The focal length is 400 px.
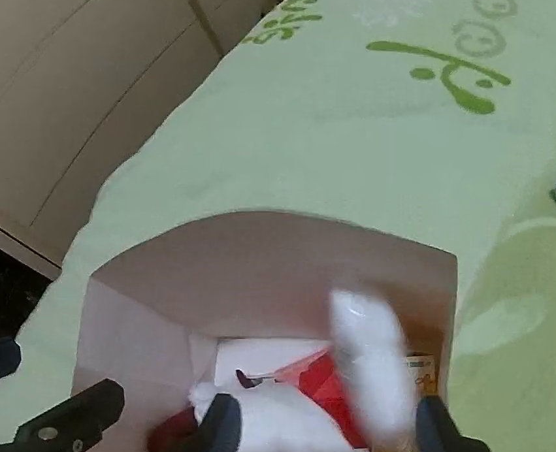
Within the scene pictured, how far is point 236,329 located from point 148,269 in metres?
0.12

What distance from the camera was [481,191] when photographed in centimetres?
34.2

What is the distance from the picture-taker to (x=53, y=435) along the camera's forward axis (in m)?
0.10

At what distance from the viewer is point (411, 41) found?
0.48 m

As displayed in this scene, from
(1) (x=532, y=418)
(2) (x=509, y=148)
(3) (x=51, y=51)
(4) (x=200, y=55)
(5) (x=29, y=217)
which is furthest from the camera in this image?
(4) (x=200, y=55)

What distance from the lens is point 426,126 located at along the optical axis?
1.305ft

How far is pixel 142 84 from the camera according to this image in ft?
3.60

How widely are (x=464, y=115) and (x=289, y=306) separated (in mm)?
288

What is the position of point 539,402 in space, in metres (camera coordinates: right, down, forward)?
(0.197, 0.128, 0.236)

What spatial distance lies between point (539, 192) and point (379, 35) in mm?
313

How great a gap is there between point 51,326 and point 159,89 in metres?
0.91

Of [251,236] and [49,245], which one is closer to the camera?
[251,236]

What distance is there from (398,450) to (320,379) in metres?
0.07

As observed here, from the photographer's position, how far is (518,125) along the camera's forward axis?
1.208 feet

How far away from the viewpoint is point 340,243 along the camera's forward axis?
183mm

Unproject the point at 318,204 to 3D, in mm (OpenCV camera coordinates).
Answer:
(39, -21, 388)

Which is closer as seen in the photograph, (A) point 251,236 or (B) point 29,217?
(A) point 251,236

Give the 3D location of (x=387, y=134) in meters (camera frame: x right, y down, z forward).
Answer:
(0.112, -0.098, 0.406)

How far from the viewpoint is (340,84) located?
1.535 ft

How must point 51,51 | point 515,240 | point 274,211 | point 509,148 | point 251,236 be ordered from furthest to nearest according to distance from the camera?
point 51,51 → point 509,148 → point 515,240 → point 251,236 → point 274,211

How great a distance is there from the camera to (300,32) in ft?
1.83

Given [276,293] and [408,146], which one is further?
[408,146]

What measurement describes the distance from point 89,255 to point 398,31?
0.50 metres
